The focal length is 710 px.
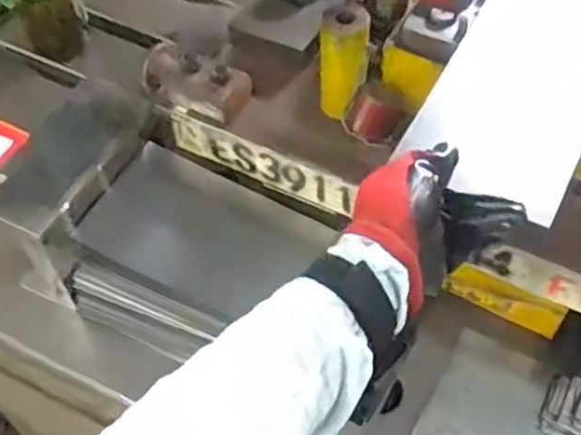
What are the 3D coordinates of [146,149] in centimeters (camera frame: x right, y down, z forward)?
(-13.0, -6.2, 67.2)

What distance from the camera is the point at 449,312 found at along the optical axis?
0.666m

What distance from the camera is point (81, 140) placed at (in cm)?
63.8

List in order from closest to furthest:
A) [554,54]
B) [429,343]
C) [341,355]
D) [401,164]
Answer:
1. [341,355]
2. [401,164]
3. [554,54]
4. [429,343]

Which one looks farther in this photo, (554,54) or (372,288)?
(554,54)

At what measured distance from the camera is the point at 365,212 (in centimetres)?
44.9

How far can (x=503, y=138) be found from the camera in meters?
0.519

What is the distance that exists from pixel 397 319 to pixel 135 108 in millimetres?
348

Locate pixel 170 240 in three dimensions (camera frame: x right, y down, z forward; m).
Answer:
(-0.108, 0.022, 0.656)

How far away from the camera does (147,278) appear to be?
65.9cm

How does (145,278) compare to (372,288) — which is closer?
(372,288)

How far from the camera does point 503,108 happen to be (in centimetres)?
53.7

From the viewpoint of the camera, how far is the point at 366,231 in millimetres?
420

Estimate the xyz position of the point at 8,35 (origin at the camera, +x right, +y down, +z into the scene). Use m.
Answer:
(-0.333, -0.215, 0.899)

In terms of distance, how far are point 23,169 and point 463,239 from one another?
0.376 metres

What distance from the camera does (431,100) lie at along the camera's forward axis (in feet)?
1.773

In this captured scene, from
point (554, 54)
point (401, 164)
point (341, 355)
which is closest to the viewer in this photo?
point (341, 355)

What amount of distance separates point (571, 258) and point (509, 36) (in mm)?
189

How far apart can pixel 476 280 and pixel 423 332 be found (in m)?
0.074

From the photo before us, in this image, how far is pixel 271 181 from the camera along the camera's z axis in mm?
657

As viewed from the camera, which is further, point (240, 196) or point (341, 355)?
point (240, 196)

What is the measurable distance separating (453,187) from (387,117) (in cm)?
13.3

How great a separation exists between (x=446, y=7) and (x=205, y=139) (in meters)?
0.245
